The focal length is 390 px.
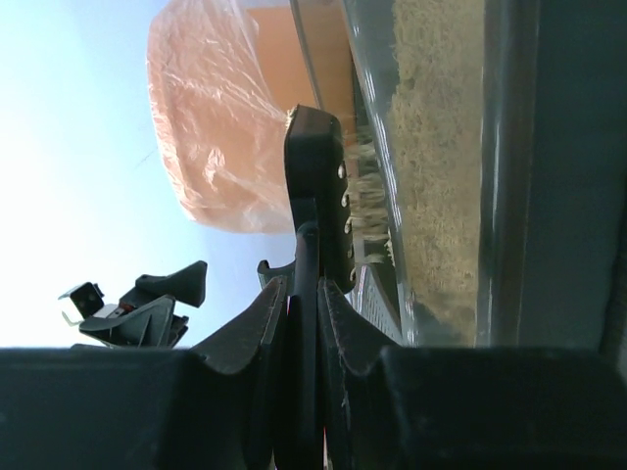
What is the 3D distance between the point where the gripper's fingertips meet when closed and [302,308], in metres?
0.03

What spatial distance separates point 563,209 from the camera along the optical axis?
0.432 feet

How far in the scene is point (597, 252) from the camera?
0.14 metres

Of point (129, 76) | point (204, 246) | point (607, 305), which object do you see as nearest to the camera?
point (607, 305)

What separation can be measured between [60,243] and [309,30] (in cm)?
75.3

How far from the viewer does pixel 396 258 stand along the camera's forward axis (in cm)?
14.9

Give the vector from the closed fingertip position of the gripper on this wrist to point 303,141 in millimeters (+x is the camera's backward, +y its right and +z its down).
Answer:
(-24, 0, -62)

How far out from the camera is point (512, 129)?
0.366ft

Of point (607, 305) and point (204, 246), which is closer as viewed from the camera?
point (607, 305)

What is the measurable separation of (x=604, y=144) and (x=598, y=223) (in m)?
0.03

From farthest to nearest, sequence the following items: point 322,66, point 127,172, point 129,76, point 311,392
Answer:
point 127,172
point 129,76
point 322,66
point 311,392

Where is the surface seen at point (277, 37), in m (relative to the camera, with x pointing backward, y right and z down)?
(-0.335, -0.027, -0.177)

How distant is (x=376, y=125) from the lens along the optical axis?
5.21 inches

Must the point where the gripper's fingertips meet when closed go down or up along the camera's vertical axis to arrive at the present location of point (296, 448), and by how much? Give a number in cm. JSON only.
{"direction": "down", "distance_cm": 3.0}

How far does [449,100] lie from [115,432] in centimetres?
12.5

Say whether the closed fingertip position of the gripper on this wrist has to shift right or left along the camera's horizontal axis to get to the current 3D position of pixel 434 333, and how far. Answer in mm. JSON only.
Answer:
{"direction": "right", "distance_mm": 51}

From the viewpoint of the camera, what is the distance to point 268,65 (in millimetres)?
338

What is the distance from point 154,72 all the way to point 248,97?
0.289ft

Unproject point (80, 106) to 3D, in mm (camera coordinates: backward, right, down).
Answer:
(-720, -430, -252)

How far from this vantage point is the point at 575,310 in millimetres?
149

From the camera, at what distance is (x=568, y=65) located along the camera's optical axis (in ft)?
0.38

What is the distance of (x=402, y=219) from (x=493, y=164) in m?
0.04

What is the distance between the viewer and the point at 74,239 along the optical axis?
32.05 inches

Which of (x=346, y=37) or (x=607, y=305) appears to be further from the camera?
(x=346, y=37)

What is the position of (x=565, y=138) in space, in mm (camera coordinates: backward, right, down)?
(-123, 83, -33)

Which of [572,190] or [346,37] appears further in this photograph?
[346,37]

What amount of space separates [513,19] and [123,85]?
2.493 feet
